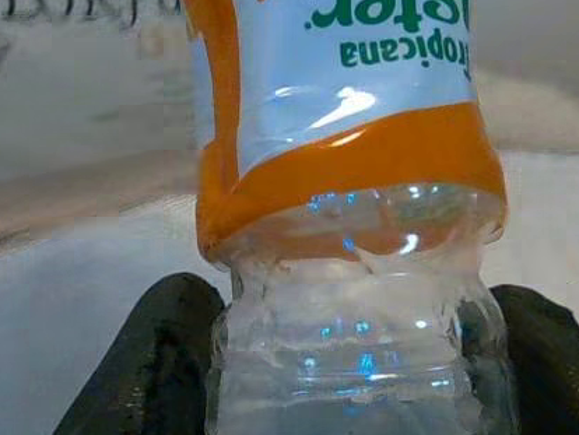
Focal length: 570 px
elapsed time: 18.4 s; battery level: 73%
**Question:** I'd like the distance from the camera to the point at (301, 248). I need it in centimeters. Format: JSON
**Answer:** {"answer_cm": 7.8}

**Question:** Using depth, how far is the point at (459, 6) from the bottle at (347, 389) (centimeters)? Format: JSON
**Answer:** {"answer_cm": 5.8}

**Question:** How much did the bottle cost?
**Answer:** The photo can't show that.

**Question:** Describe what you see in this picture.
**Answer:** A clear plastic bottle with an orange and pale blue Tropicana label is between two dark gripper fingers, in front of a pale, blurry background.

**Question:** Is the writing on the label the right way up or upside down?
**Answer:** The writing on the label is upside down.

**Question:** Give me the depth of the point at (148, 360). I need it in centimeters. Format: JSON
**Answer:** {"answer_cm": 7.1}

**Question:** So which is further, the bottle at (347, 389) or the point at (186, 0)? Format: JSON
**Answer:** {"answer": "point at (186, 0)"}

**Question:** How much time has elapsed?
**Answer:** The elapsed time is 18.4 s.

